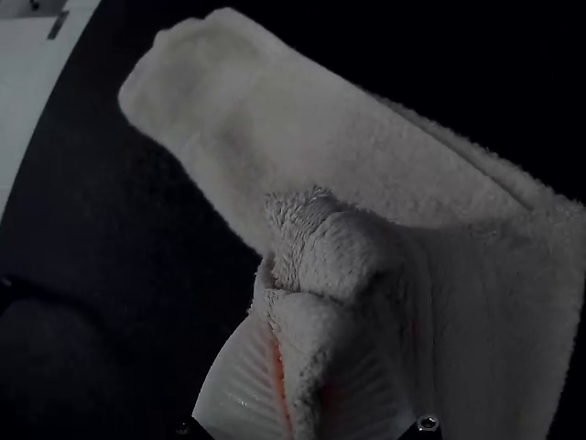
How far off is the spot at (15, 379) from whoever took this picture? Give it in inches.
16.3in
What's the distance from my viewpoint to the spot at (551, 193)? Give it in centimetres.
17.3cm
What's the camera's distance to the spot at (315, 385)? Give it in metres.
0.112m
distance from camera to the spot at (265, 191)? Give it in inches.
8.7in
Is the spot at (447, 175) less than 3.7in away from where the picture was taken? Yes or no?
no
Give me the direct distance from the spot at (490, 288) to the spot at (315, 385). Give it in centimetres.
7.1cm
